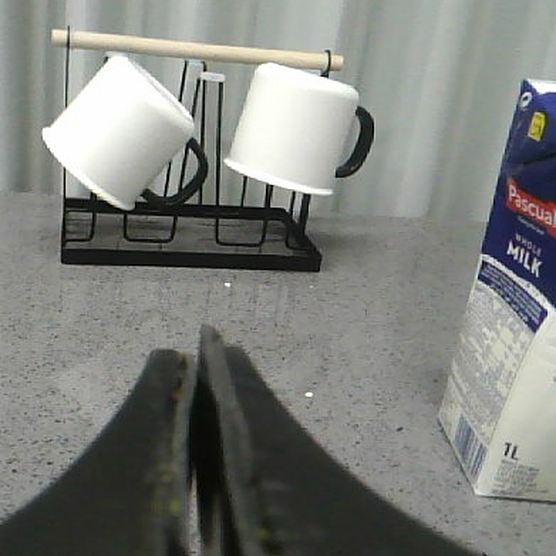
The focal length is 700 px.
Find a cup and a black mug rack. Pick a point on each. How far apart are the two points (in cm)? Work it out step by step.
Cup: at (299, 114), depth ~ 53.1 cm
Black mug rack: at (211, 232), depth ~ 68.2 cm
Offset in the image plane ~ 11.0 cm
Depth offset = 68.2 - 53.1 = 15.1 cm
Straight-line distance = sqrt(offset in the image plane**2 + depth offset**2) = sqrt(11.0**2 + 15.1**2) = 18.7 cm
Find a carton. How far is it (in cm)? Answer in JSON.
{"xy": [545, 400], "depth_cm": 33.2}
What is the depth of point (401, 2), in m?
0.713
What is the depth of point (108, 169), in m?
0.531
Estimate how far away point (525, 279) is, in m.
0.350
